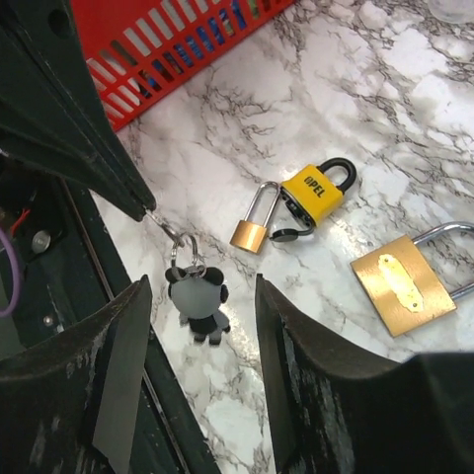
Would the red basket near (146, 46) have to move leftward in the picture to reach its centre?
no
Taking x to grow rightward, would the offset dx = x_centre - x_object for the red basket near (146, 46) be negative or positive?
positive
